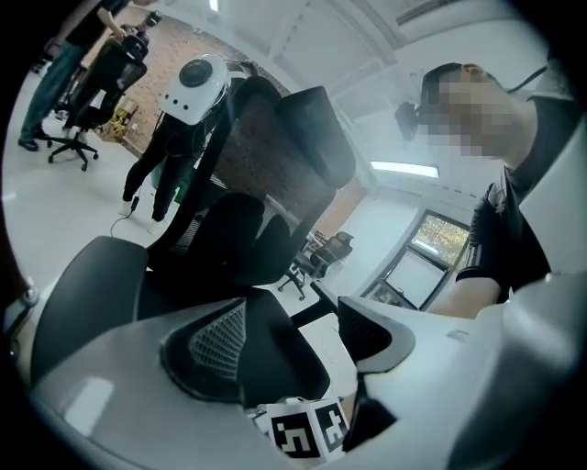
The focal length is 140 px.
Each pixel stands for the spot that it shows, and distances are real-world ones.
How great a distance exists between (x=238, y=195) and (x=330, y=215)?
2968 mm

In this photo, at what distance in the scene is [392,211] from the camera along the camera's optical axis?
247.3 centimetres

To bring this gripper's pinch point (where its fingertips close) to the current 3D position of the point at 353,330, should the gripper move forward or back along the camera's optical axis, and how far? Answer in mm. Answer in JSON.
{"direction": "back", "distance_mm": 22}

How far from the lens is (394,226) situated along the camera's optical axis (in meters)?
2.300

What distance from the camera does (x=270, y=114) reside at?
279 mm

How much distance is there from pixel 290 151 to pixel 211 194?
0.244m

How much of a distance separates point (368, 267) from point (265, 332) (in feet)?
8.003

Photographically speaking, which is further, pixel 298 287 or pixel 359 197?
pixel 359 197

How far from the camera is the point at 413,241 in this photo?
84.72 inches

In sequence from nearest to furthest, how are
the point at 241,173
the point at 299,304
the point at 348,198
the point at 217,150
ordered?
the point at 217,150, the point at 241,173, the point at 299,304, the point at 348,198

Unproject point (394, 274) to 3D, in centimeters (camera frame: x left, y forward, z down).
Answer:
(-184.2, 217.9, 74.7)

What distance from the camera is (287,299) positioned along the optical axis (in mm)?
1702

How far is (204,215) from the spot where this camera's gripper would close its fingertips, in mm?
298

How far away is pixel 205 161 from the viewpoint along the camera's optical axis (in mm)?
245

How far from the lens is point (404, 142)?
1.609 m

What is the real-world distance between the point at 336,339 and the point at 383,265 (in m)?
1.519

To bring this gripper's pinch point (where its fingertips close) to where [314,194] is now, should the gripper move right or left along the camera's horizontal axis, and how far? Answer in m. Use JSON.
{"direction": "right", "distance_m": 0.064}

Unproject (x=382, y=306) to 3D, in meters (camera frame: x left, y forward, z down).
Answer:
(-0.063, 0.083, 0.052)

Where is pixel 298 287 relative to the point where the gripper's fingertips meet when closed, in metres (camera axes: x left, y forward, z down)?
(-0.047, 1.827, 0.737)

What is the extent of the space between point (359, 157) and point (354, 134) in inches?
26.87

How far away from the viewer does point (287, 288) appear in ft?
6.403

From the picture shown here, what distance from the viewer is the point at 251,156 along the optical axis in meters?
0.311

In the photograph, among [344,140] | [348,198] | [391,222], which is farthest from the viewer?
[348,198]

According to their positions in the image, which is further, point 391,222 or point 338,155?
point 391,222

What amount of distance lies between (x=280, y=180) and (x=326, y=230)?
2.958 m

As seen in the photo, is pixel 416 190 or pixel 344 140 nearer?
pixel 344 140

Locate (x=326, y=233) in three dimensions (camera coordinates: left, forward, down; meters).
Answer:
(-0.775, 3.284, 0.002)
